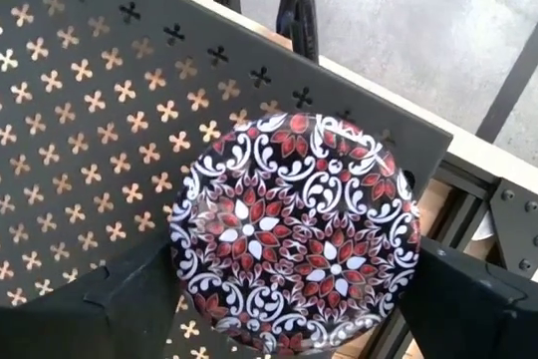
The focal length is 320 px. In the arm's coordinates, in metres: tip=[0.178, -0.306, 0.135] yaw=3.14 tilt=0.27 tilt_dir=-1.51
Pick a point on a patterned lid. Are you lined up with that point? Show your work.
Patterned lid: at (295, 231)
Going straight down, the gripper lands at: (289, 235)
Gap right in the picture: about -0.001 m
Gap up in the picture: about 0.010 m
Picture right, in the arm's axes = (cos(yaw), sin(yaw)) = (cos(3.14), sin(3.14)) = (-1.000, 0.002)
Picture up, in the arm's axes = (-sin(yaw), cos(yaw)) = (-0.002, -1.000)
Move = gap right * picture right + gap up * picture up = -0.001 * (-1.000, 0.002) + 0.010 * (-0.002, -1.000) = (0.001, -0.010) m
Target = tip + move = (0.178, -0.306) + (0.001, -0.010) = (0.179, -0.316) m
Distance to move = sqrt(0.001^2 + (-0.010)^2) = 0.010 m
Lined up (within 0.02 m)? 0.010 < 0.02, so yes
